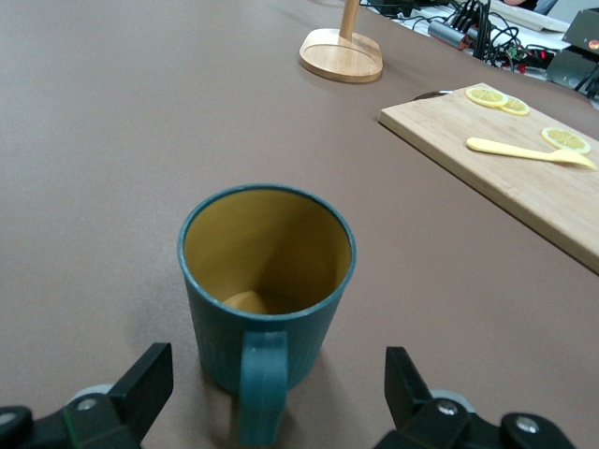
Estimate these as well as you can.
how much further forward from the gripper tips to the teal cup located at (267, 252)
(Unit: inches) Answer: 2.8 inches
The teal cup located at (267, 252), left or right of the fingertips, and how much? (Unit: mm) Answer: Left 12 millimetres
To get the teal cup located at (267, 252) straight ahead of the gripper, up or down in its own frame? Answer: Up
